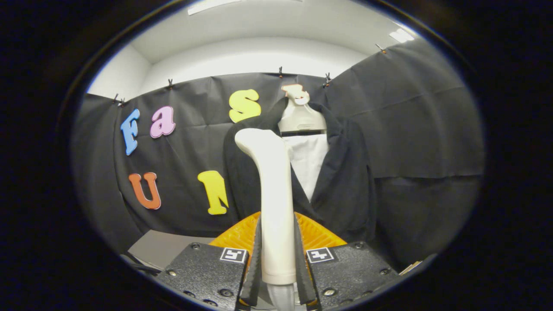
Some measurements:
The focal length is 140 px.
the upright garment steamer near <273, 194> camera depth ... 118 millimetres.
the hanging jacket near <345, 190> range from camera ... 332 millimetres.
dist the upright garment steamer near <273, 194> to the spot at <319, 207> ... 251 millimetres.
the spot at <176, 123> distance from the hanging jacket near <345, 190> ... 895 millimetres.
d(the spot at <180, 97>, the spot at <176, 179>) ... 576 millimetres.
larger camera distance the spot at <224, 144> or the spot at <176, 123> ... The spot at <176, 123>.
Distance (the spot at <224, 144>, the spot at <277, 246>) ... 300 millimetres.
which nearer the spot at <291, 144> or the spot at <176, 179> ... The spot at <291, 144>.
